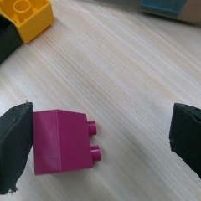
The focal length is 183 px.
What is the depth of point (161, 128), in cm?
12.5
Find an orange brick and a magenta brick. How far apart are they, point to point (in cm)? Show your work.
Orange brick: at (23, 13), depth ≈ 13.3 cm
Magenta brick: at (61, 139), depth ≈ 9.8 cm
Difference in the image plane ≈ 9.1 cm
Depth difference = 13.3 - 9.8 = 3.5 cm
Total distance = √(difference in the image plane² + depth difference²) = √(9.1² + 3.5²) = 9.7 cm
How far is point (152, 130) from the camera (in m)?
0.12
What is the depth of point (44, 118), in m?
0.09
